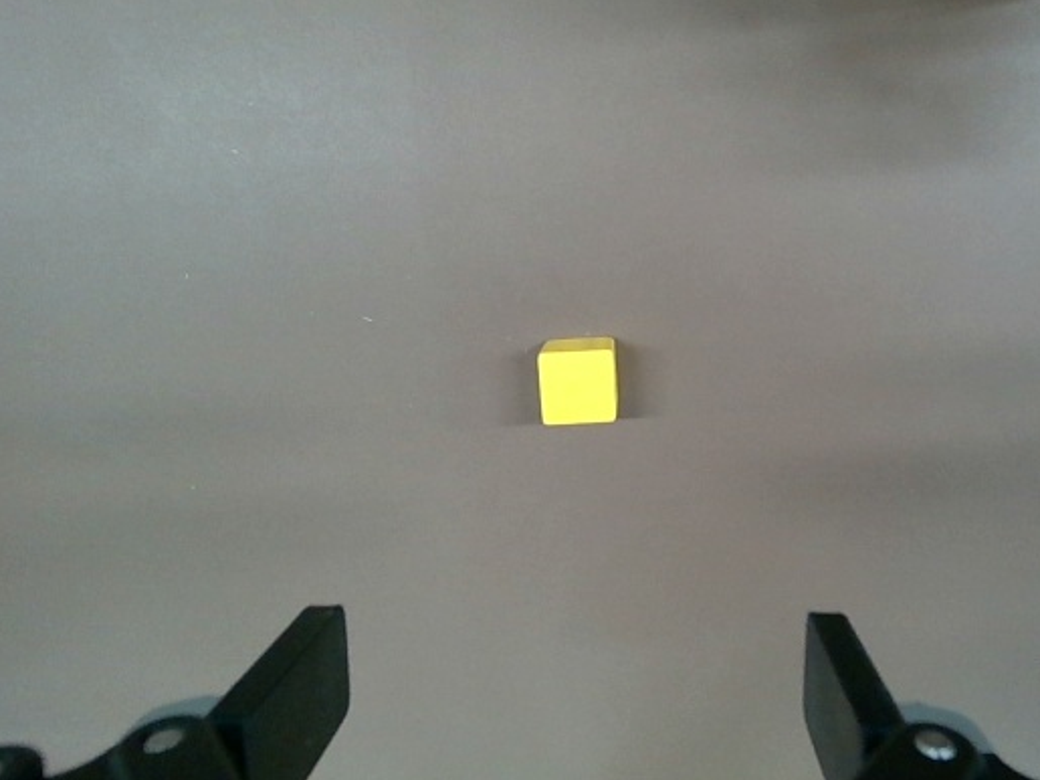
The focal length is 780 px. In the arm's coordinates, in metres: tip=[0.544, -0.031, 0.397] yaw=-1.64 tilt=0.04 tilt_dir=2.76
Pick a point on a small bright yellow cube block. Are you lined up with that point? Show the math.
Small bright yellow cube block: at (578, 364)
Spot straight below the gripper: (621, 343)
Error right in the image ≈ -0.027 m
Error up in the image ≈ -0.006 m
Image right, in the arm's axes = (cos(yaw), sin(yaw)) = (cos(-1.64), sin(-1.64)) = (-0.069, -0.998)
Image up, in the arm's axes = (-sin(yaw), cos(yaw)) = (0.998, -0.069)
Move = error right × image right + error up × image up = -0.027 × (-0.069, -0.998) + (-0.006) × (0.998, -0.069) = (-0.004, 0.027) m
Goal = tip + move = (0.544, -0.031) + (-0.004, 0.027) = (0.540, -0.004) m
Length of the move = √((-0.004)² + 0.027²) = 0.027 m
Lined up (within 0.02 m)? 0.027 ≥ 0.02, so no
